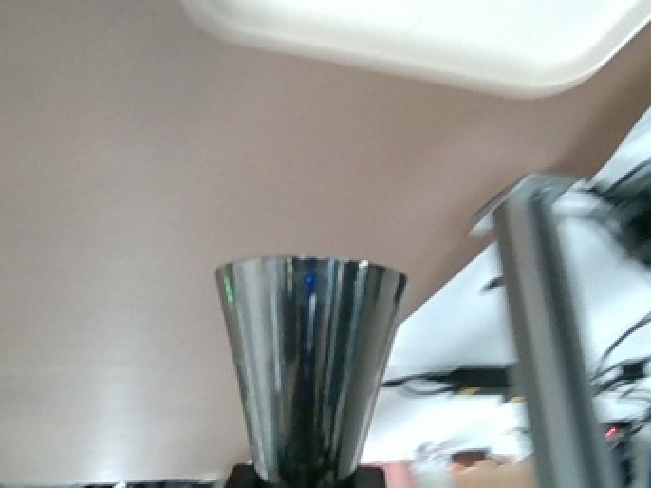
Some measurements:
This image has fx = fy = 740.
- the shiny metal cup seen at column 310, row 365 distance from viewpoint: 0.138 meters
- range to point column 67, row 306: 0.667 meters
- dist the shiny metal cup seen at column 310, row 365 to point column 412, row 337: 0.697 meters
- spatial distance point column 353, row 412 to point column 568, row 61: 0.314 meters
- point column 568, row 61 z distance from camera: 0.398 meters
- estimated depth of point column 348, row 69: 0.398 meters
